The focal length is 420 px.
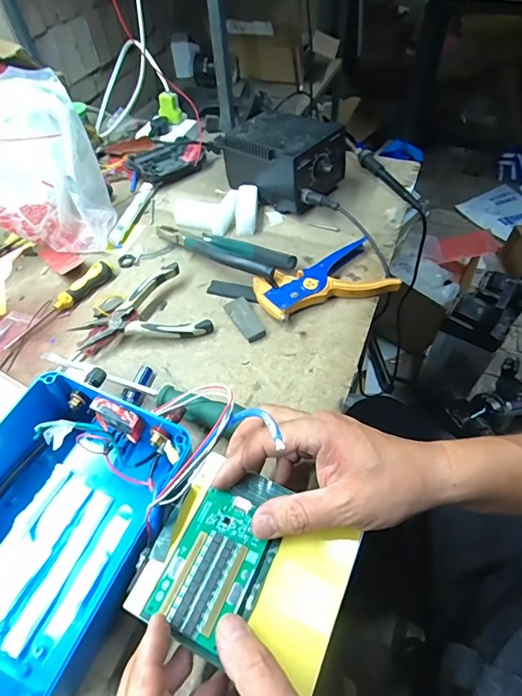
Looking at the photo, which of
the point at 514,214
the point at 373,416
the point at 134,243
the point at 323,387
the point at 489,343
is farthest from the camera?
the point at 514,214

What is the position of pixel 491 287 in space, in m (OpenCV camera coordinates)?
(0.526, -0.139, 0.971)

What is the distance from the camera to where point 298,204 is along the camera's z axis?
58.6 centimetres

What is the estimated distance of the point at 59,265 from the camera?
0.57m

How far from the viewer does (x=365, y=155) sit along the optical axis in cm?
66.1

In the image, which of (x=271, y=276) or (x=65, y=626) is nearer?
(x=65, y=626)

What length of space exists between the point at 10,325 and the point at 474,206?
1.80 meters

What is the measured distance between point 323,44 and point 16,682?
1443 millimetres

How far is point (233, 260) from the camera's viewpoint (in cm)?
51.3

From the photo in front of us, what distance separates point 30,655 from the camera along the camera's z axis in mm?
310

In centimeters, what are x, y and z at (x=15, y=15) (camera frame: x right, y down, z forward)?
(-44.7, -60.5, 77.4)

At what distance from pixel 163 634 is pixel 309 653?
0.305 feet

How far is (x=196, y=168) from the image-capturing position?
70.2 centimetres

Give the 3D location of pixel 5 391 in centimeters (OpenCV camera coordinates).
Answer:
(-27.3, 4.7, 45.4)

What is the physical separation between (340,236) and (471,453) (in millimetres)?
364

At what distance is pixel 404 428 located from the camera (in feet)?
2.15

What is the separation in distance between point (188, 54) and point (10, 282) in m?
1.00

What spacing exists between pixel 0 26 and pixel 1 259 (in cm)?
51.8

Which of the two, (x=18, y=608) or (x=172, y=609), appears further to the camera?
(x=18, y=608)

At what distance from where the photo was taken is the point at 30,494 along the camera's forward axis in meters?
0.38

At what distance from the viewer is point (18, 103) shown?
1.605 feet

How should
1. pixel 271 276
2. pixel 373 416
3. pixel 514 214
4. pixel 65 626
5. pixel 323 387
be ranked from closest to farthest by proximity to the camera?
pixel 65 626, pixel 323 387, pixel 271 276, pixel 373 416, pixel 514 214
